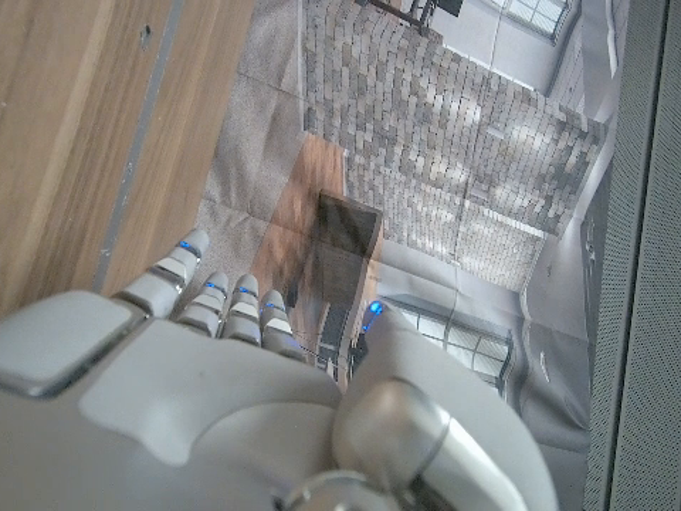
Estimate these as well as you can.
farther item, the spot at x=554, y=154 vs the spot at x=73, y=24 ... the spot at x=554, y=154
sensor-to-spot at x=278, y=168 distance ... 54 cm
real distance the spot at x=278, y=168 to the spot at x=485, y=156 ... 42 cm
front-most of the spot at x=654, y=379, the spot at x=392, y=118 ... the spot at x=392, y=118
